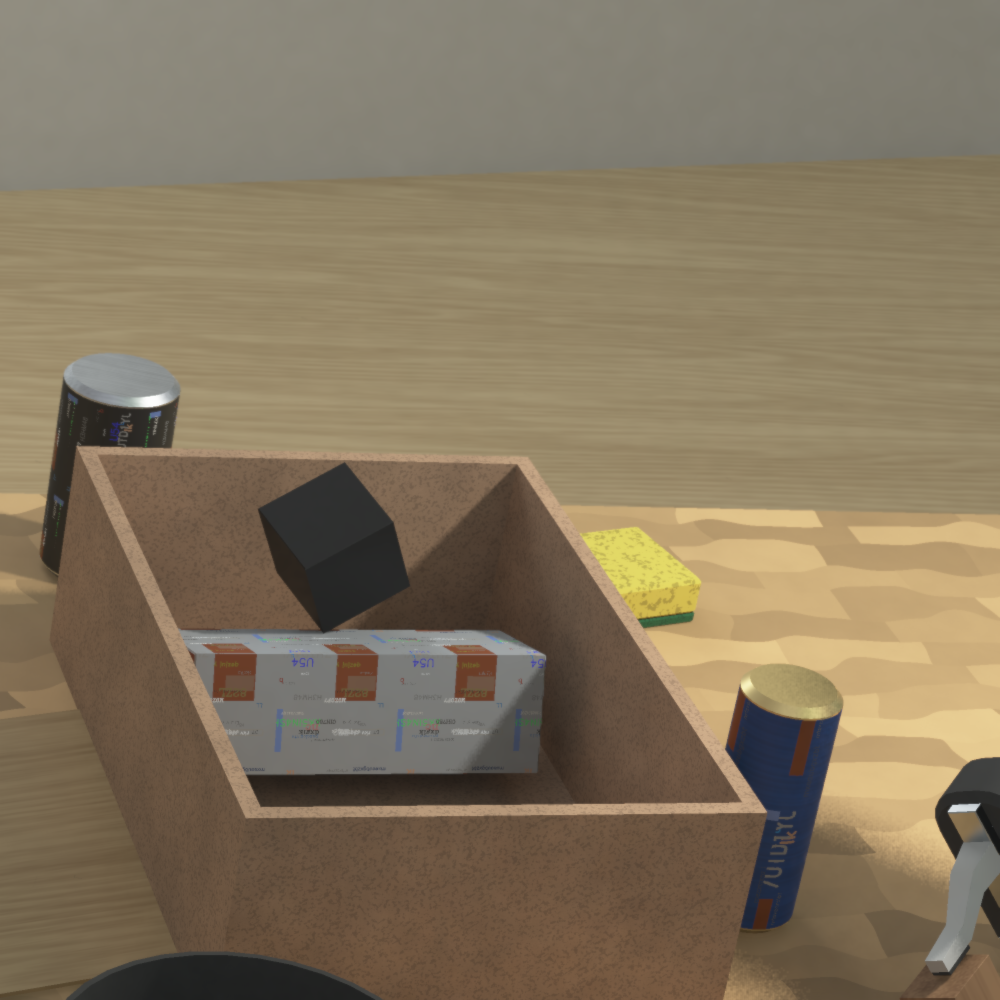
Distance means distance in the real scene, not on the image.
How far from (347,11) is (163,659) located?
2.789 metres

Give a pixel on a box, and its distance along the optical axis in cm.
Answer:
(373, 699), 198.0 cm

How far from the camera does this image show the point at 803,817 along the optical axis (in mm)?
1930

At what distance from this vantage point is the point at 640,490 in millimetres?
4030

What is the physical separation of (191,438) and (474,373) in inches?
16.15

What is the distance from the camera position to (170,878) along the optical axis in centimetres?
186.0

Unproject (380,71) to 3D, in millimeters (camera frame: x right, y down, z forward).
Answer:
(-146, -523, 4652)

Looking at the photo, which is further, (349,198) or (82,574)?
(349,198)

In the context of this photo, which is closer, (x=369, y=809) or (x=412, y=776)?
(x=369, y=809)

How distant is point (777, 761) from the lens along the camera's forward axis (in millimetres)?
1910

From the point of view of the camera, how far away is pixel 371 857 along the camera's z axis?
177.0 centimetres

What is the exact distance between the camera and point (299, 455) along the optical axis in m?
2.096

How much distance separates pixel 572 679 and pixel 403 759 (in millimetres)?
113

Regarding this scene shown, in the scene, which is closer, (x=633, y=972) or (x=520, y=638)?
(x=633, y=972)

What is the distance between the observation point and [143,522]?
2.081m

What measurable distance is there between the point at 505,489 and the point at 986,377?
2413 millimetres

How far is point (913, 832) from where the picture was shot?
6.835 feet

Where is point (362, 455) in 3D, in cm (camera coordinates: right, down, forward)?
(-7.6, -2.5, 211.0)
